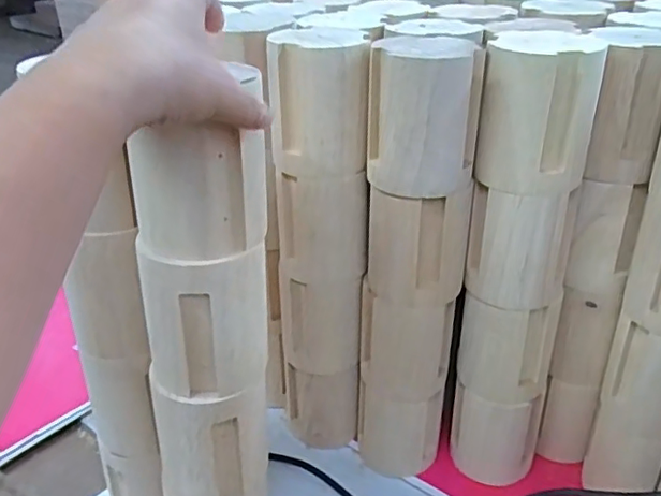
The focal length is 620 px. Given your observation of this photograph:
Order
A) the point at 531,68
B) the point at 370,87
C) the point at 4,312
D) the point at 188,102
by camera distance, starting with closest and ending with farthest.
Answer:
the point at 4,312, the point at 188,102, the point at 531,68, the point at 370,87

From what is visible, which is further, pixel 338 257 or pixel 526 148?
pixel 338 257

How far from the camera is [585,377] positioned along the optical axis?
56.0cm

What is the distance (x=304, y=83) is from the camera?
0.457 m

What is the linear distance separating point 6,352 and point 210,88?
135mm

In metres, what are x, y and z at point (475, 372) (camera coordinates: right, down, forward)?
(0.127, 0.108, 0.544)

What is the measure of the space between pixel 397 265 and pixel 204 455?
201 millimetres

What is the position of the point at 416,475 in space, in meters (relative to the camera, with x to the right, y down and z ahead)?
(0.084, 0.220, 0.604)

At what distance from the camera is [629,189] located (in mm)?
473

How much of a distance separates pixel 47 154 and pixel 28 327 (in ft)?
0.210

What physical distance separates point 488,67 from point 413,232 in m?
0.129

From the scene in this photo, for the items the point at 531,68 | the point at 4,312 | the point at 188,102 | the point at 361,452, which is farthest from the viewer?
the point at 361,452

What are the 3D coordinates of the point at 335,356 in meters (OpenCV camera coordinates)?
(0.005, 0.102, 0.583)

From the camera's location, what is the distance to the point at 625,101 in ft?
1.463

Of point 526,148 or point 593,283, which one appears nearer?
point 526,148

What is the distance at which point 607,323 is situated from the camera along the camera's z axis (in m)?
0.528

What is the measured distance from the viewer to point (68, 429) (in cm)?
65.5

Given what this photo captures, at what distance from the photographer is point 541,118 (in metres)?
0.421

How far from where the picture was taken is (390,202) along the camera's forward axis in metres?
0.471

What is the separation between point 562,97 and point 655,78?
3.00 inches

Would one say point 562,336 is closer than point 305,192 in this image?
No

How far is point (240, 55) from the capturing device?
49.1cm

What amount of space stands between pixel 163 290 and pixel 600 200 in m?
0.333
